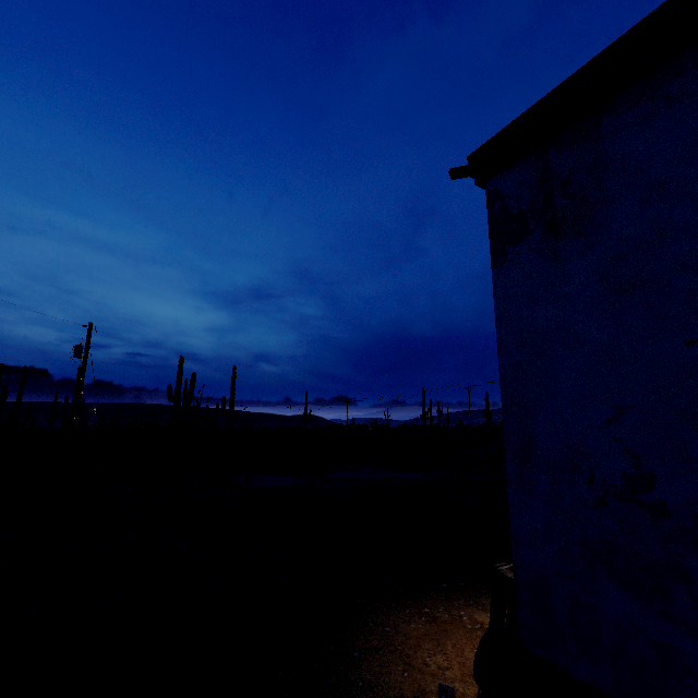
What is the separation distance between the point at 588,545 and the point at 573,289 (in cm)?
143

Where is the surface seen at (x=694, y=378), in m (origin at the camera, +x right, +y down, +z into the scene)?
(1.57, 0.14, 1.59)

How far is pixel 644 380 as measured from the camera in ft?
5.73

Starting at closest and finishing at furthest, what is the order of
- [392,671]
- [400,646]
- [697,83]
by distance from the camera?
[697,83] < [392,671] < [400,646]

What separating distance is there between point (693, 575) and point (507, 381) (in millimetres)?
1232

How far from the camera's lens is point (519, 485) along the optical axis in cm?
224

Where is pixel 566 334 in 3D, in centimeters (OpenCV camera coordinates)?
(131, -9, 209)

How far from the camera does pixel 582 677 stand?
1.83 metres

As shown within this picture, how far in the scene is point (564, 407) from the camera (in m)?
2.06

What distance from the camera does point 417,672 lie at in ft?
10.2

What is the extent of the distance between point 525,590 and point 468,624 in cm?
240

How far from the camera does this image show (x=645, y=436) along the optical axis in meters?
1.72

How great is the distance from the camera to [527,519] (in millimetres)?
2174

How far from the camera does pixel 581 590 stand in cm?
188

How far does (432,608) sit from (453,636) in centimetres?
59

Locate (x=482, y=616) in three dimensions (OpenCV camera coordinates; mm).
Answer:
(1537, 3081, 4016)

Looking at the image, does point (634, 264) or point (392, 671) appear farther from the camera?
point (392, 671)

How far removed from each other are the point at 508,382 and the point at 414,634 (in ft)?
10.2

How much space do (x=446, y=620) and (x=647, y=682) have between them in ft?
9.43

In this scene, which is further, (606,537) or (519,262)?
(519,262)

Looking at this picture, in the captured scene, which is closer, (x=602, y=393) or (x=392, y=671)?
(x=602, y=393)

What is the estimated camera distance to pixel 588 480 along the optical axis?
6.27 feet

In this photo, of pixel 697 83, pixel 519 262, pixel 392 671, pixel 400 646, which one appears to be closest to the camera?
pixel 697 83
